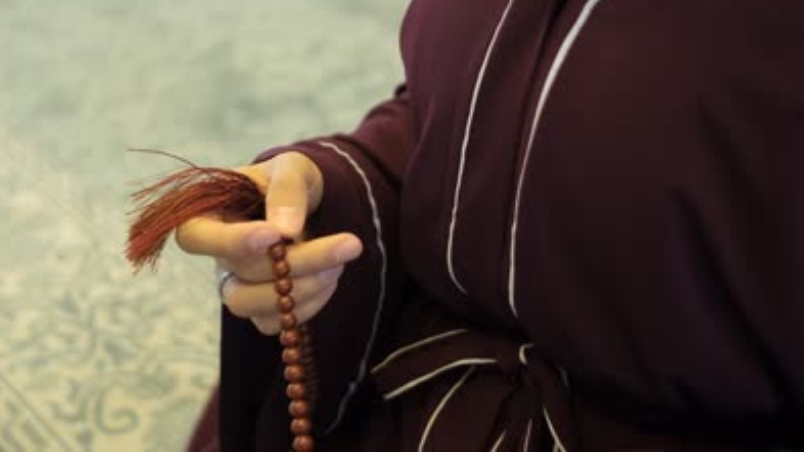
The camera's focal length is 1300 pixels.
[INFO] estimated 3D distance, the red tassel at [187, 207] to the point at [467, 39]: 19.9 cm
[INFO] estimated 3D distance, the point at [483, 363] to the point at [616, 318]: 11.7 cm
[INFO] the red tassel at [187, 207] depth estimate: 73.5 cm
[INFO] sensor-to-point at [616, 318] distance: 73.4 cm
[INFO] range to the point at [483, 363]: 82.4 cm
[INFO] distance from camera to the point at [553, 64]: 73.4 cm
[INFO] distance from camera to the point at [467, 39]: 78.5 cm
